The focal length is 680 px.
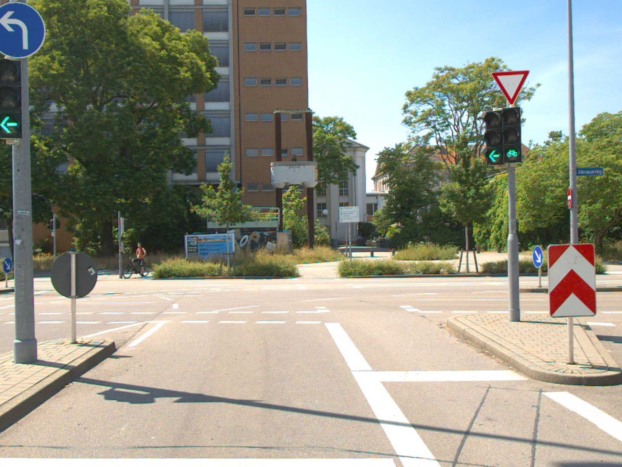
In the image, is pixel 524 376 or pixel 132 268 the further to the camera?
pixel 132 268

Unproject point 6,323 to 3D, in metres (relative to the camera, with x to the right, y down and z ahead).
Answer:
(-5.74, 1.61, 12.68)

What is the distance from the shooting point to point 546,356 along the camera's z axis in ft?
25.2

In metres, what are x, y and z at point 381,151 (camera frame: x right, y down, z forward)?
(7.57, -8.35, 72.57)

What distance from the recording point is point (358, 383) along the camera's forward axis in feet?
22.7

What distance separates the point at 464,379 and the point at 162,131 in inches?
1739

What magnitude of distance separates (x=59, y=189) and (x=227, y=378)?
39.6 m

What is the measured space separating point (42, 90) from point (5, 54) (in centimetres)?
3994

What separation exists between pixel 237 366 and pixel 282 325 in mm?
3436

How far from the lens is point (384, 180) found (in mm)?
72323

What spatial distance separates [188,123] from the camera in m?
52.6

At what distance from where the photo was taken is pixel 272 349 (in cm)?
904

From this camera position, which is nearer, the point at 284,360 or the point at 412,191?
the point at 284,360

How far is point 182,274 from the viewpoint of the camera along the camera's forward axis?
115ft

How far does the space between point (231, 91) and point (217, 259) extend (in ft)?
112

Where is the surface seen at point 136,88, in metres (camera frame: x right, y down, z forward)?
(-11.69, -9.24, 45.16)

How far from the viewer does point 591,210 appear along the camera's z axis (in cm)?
3653

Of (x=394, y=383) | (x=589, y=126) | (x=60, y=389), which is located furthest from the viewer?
(x=589, y=126)

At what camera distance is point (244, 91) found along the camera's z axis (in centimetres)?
7306

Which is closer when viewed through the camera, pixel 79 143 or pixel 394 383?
pixel 394 383

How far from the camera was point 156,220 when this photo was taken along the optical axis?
154 feet

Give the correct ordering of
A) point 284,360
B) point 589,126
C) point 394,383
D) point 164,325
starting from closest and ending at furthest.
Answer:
point 394,383 → point 284,360 → point 164,325 → point 589,126

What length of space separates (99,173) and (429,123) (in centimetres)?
3359
